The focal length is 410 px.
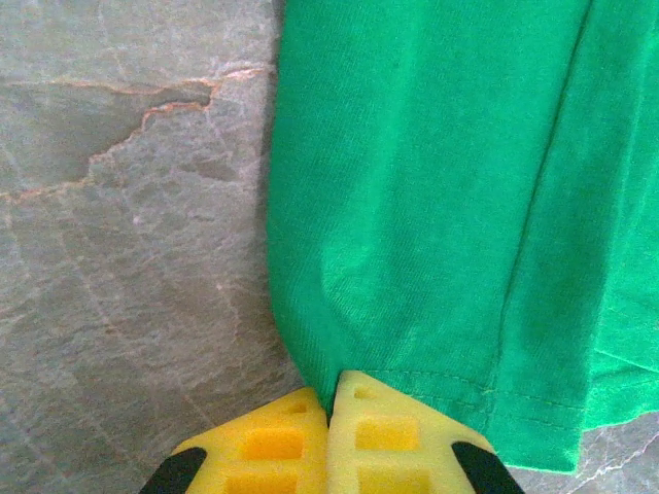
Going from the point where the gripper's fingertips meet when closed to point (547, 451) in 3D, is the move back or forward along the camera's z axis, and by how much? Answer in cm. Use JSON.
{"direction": "forward", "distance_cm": 2.5}

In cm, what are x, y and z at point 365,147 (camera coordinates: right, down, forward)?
(0.9, -2.1, 8.6)

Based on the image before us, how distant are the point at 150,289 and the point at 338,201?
41mm

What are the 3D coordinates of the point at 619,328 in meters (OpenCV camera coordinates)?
(0.094, 0.026, 0.127)

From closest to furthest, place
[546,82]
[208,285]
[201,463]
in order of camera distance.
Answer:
[201,463] → [208,285] → [546,82]

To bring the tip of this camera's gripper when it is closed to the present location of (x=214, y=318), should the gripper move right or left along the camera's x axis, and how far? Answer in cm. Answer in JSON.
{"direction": "left", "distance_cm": 2.4}

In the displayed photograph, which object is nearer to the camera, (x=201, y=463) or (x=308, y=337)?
(x=201, y=463)

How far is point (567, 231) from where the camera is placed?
0.112 meters

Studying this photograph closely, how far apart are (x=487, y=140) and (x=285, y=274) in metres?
0.061

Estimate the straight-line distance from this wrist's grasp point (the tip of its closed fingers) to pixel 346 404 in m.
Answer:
0.017

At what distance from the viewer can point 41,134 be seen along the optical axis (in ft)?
0.219

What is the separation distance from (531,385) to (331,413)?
2.84 inches

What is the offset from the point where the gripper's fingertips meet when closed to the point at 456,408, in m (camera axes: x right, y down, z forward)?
(0.035, 0.009, 0.017)

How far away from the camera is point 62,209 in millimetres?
70

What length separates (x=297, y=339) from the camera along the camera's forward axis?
0.087 m

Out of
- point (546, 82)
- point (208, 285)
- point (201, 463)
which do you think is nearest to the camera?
point (201, 463)

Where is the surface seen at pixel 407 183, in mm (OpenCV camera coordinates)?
(19, -15, 95)

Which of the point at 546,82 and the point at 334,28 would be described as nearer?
the point at 334,28

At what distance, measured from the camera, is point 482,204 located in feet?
0.343

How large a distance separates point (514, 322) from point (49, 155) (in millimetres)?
117

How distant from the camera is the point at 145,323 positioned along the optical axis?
79 mm

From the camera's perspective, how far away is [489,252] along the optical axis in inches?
4.26

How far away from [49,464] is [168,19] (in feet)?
0.284

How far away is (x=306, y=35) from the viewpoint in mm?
77

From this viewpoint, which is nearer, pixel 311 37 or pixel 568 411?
pixel 311 37

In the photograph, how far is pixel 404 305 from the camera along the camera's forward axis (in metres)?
0.100

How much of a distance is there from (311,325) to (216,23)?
61 mm
